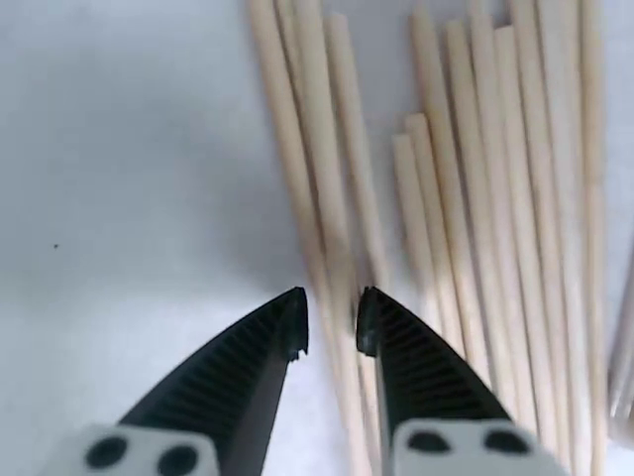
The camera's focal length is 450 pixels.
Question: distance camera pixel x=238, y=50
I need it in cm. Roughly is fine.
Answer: Depth: 11 cm.

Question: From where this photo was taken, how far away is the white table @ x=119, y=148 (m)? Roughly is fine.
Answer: Estimated at 0.11 m.

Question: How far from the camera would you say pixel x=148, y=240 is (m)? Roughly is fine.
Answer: Looks like 0.12 m.

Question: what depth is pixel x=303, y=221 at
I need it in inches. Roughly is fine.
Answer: Pixel x=303, y=221 sits about 5 in away.

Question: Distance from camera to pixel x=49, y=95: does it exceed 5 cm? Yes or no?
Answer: Yes.

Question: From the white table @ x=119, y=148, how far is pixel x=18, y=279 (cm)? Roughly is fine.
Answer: Roughly 4 cm.

